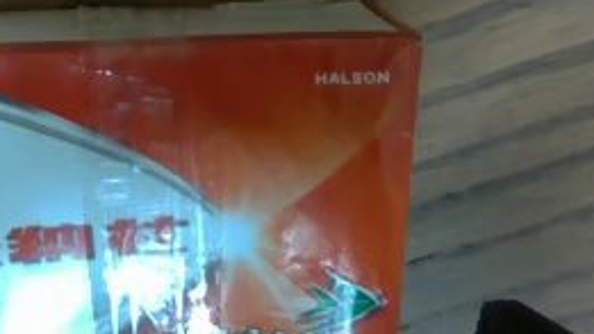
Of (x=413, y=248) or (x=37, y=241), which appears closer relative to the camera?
(x=37, y=241)

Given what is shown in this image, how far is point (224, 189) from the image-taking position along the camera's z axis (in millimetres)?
97

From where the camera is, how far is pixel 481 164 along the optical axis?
0.14 metres

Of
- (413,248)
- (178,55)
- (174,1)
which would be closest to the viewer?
(178,55)

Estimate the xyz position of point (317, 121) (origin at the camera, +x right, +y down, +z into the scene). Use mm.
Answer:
(2, -6, 95)

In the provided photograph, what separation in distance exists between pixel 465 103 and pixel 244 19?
48 millimetres

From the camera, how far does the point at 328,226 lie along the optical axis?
0.10 metres

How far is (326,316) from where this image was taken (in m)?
0.10

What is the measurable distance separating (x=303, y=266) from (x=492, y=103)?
5.1 centimetres

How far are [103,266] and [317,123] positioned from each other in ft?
0.11

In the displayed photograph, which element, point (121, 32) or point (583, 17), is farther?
point (583, 17)

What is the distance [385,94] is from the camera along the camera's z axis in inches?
3.73

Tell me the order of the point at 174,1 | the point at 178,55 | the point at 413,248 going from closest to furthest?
1. the point at 178,55
2. the point at 174,1
3. the point at 413,248

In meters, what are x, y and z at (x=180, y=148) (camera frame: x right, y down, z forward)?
(-0.015, -0.002, 0.094)

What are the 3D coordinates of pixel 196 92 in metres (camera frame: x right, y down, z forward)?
(-0.013, -0.009, 0.091)

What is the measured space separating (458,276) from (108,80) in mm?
84

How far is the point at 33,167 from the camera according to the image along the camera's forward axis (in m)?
0.09

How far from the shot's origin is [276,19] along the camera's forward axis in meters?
0.10

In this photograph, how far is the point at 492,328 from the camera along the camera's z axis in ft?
0.32

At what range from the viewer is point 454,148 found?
13.6 cm

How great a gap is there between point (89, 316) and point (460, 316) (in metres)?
0.08
